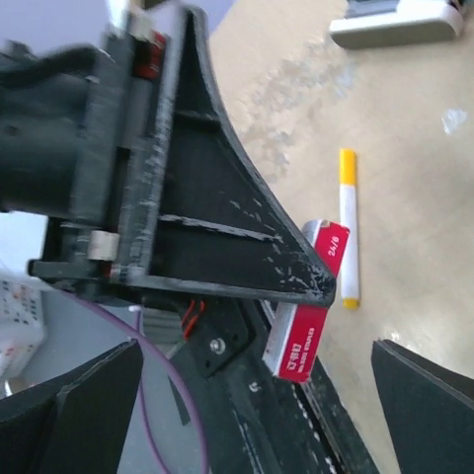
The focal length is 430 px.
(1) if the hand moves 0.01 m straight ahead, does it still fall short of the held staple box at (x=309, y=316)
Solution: Yes
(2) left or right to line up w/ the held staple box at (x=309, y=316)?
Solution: Right
